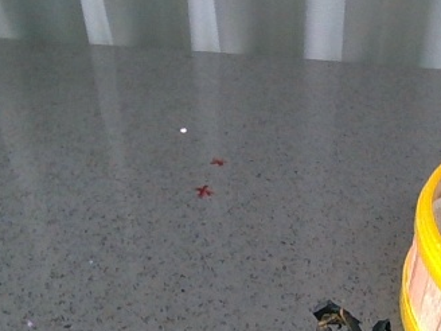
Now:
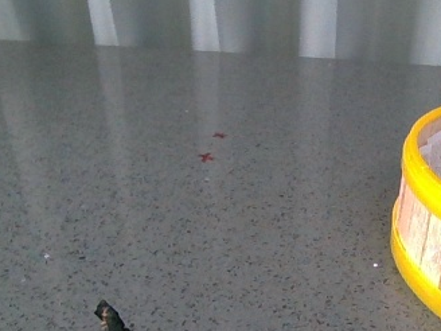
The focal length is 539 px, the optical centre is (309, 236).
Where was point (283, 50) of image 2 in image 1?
[286, 51]
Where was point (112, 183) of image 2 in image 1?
[102, 226]
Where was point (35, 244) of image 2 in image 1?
[17, 307]
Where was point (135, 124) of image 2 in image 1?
[128, 148]
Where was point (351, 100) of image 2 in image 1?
[359, 115]
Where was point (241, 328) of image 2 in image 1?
out of view
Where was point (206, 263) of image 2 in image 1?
out of view
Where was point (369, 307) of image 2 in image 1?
out of view
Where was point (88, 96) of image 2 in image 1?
[79, 110]
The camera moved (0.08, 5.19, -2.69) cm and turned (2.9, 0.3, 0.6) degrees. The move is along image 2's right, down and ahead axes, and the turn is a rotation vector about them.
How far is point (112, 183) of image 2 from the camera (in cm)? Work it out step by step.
Match in image 1: (102, 226)
Lens distortion: small
With the camera's turn undone = (102, 226) rotated by (-2.9, -0.3, -0.6) degrees = (99, 255)
Shift in y = 255 - 183 = 72 px
Pixels from centre = 255 - 236 = 19 px
Depth = (focal length * move down - pixels from centre * move ahead) / shift = (539 * 5.19 - 19 * (-2.69)) / 72 = (2797.41 - (-51.11)) / 72 = 2848.52 / 72 = 39.6 cm
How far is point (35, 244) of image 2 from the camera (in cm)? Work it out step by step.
Match in image 1: (17, 307)
Lens distortion: small
With the camera's turn undone = (17, 307) rotated by (-2.9, -0.3, -0.6) degrees = (12, 338)
Shift in y = 338 - 244 = 94 px
Pixels from centre = 338 - 236 = 102 px
Depth = (focal length * move down - pixels from centre * move ahead) / shift = (539 * 5.19 - 102 * (-2.69)) / 94 = (2797.41 - (-274.38)) / 94 = 3071.79 / 94 = 32.7 cm
